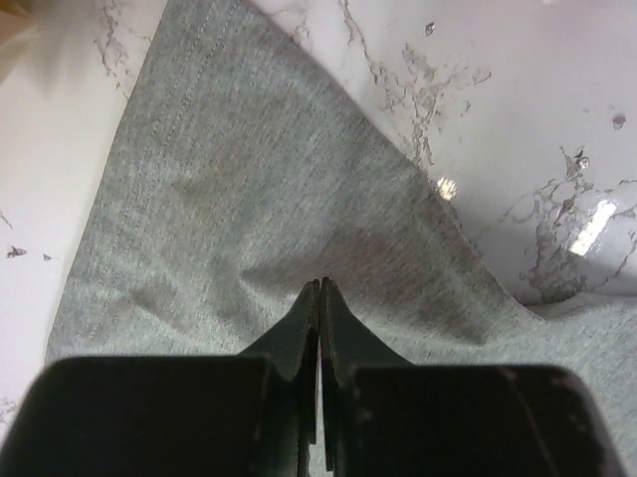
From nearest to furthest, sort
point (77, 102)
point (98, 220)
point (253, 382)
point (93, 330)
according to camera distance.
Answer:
point (253, 382)
point (77, 102)
point (98, 220)
point (93, 330)

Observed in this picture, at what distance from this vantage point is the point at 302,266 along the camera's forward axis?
17.7 centimetres

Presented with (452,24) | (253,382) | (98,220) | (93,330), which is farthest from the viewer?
(93,330)

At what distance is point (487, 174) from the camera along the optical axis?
0.155 m

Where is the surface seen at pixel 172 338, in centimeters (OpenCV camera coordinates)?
(-7.8, 5.1, 20.0)

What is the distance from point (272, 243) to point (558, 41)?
0.133 meters

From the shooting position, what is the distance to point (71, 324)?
20.5 cm

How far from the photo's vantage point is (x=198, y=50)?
144mm

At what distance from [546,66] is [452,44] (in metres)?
0.035

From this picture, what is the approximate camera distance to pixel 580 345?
0.607ft

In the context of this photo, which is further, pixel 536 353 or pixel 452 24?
pixel 536 353

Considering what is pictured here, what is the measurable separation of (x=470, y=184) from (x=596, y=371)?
0.121m

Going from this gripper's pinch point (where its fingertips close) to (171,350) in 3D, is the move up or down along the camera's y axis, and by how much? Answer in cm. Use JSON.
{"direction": "down", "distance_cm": 4.0}

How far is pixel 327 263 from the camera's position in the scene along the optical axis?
0.174m

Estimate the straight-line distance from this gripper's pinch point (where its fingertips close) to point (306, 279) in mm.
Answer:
29

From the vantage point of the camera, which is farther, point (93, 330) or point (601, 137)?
point (93, 330)

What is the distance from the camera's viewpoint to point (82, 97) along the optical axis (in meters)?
0.155

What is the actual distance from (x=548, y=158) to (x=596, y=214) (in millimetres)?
33

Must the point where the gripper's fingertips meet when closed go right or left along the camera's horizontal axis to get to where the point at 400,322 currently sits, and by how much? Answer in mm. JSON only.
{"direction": "right", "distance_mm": 36}

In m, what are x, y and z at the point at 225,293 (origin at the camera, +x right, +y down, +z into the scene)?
(-0.047, 0.026, 0.186)

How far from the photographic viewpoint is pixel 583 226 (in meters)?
0.161

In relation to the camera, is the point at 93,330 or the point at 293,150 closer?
the point at 293,150

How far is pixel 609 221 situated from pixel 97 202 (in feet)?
0.723

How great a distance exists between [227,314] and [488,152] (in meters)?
0.136

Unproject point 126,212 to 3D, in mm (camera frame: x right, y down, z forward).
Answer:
(-89, -13, 175)

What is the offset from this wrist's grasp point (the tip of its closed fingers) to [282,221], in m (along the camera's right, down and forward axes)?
(-0.017, -0.027, 0.021)

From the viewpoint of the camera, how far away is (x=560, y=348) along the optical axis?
0.608ft
